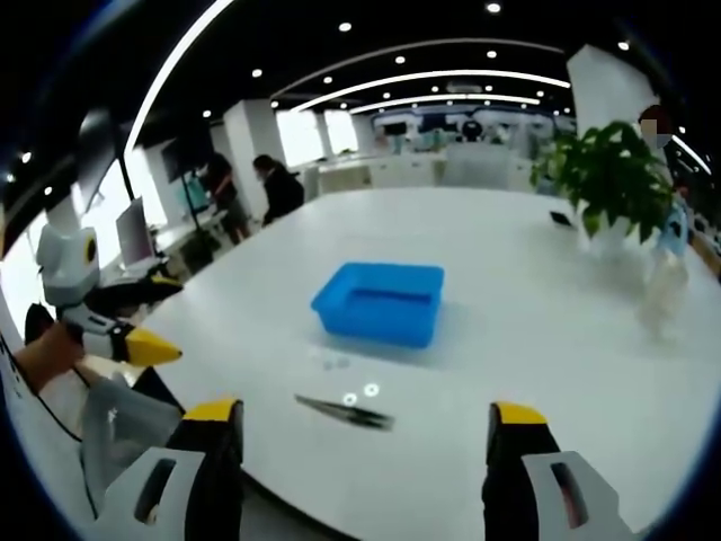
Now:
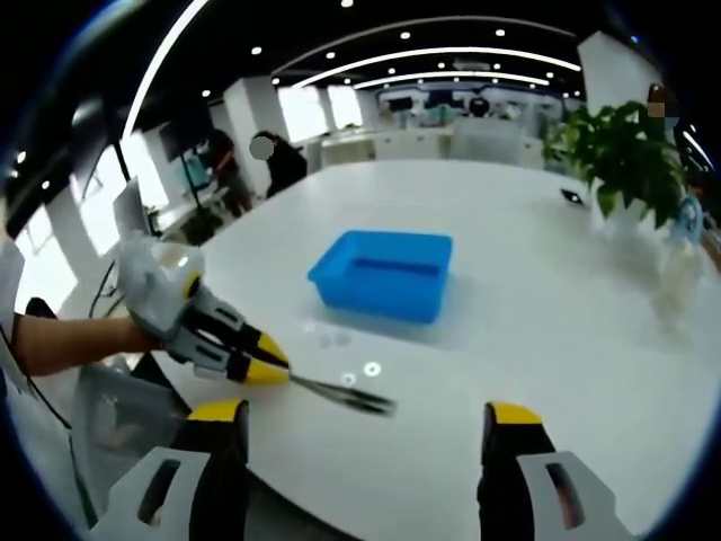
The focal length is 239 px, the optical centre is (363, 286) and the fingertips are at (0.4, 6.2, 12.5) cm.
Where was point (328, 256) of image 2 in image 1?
[329, 287]
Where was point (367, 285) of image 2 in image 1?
[366, 314]
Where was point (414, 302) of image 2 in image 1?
[408, 329]
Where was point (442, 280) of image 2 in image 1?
[434, 308]
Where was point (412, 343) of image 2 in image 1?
[408, 365]
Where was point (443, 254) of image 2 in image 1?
[435, 284]
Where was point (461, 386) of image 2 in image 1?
[456, 401]
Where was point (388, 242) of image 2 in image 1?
[384, 274]
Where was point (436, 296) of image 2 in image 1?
[429, 323]
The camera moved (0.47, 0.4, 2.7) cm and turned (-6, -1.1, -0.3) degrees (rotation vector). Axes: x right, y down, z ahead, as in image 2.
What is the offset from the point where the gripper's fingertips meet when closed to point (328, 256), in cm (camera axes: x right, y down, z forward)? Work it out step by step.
In image 1: (329, 287)
Lens distortion: small
Corrected for the turn = (329, 287) rotated by (6, 1.1, 0.3) degrees = (334, 262)
Shift in x = 334 - 328 = 6 px, too small to triangulate
Depth ≈ 33.9 cm
Right of the camera ≈ -5.1 cm
Down from the camera ≈ -4.4 cm
From the fingertips = (right, down, depth) - fingertips = (-5.1, -4.4, 33.9) - (0.4, 6.2, 12.5) = (-5.5, -10.6, 21.4) cm
Between the fingers? no
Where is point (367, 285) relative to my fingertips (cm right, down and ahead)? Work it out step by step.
In image 1: (366, 314)
Lens distortion: small
Corrected for the turn = (366, 314) rotated by (6, 1.1, 0.3) degrees = (370, 289)
Shift in y = 289 - 285 = 4 px, too small to triangulate
Depth ≈ 27.1 cm
Right of the camera = (x - centre x) · depth / focal length = (367 - 363) · 27.1 / 239 = 0.5 cm
Down from the camera = (y - centre y) · depth / focal length = (285 - 286) · 27.1 / 239 = -0.1 cm
From the fingertips = (right, down, depth) - fingertips = (0.5, -0.1, 27.1) - (0.4, 6.2, 12.5) = (0.1, -6.3, 14.6) cm
Between the fingers? no
